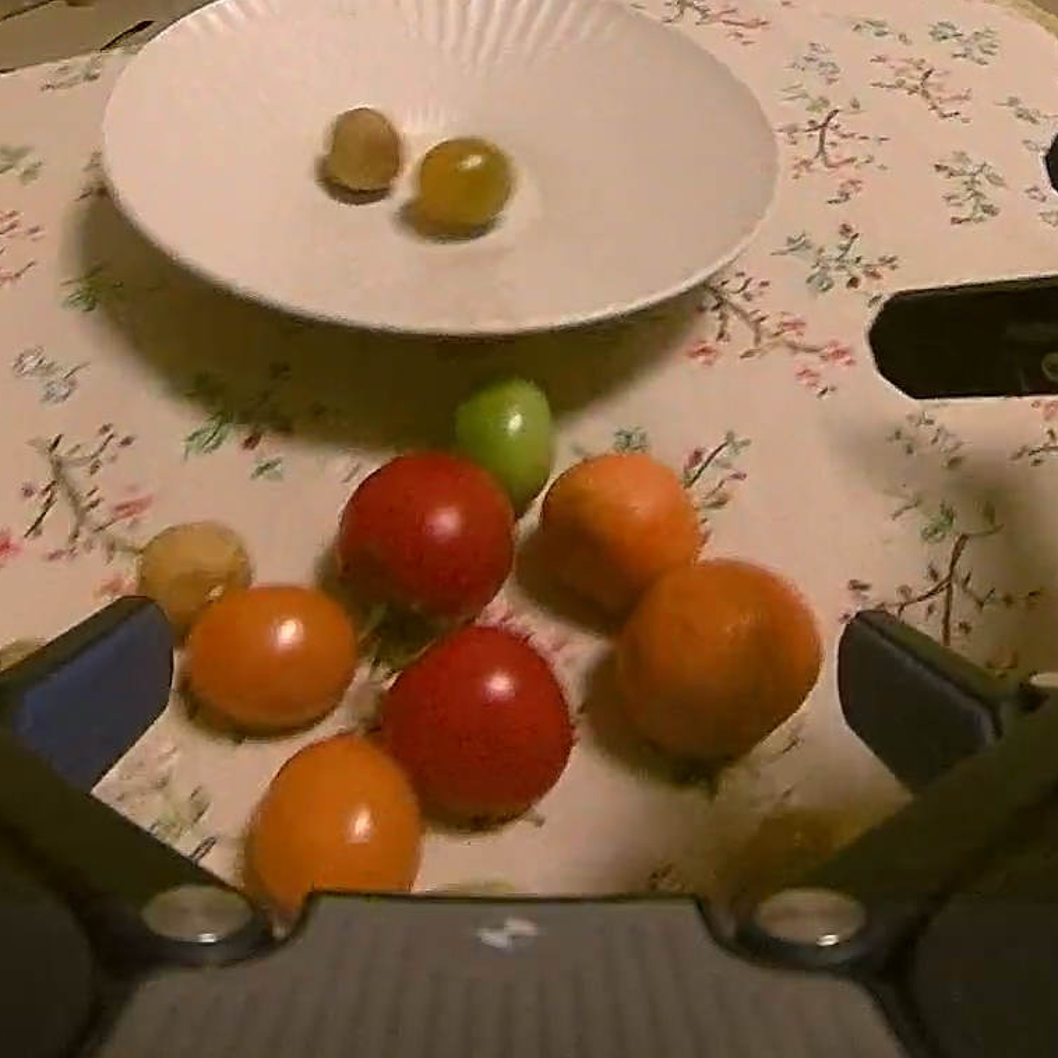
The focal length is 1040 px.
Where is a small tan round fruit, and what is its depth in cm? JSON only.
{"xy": [200, 561], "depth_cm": 21.5}
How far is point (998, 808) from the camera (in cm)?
6.9
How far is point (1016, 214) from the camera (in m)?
0.363
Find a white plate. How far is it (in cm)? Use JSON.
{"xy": [642, 158], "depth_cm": 34.1}
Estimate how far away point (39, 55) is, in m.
1.048
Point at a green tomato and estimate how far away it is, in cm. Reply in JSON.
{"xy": [503, 429], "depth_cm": 24.8}
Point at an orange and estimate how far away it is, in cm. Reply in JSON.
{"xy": [619, 517], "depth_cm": 22.3}
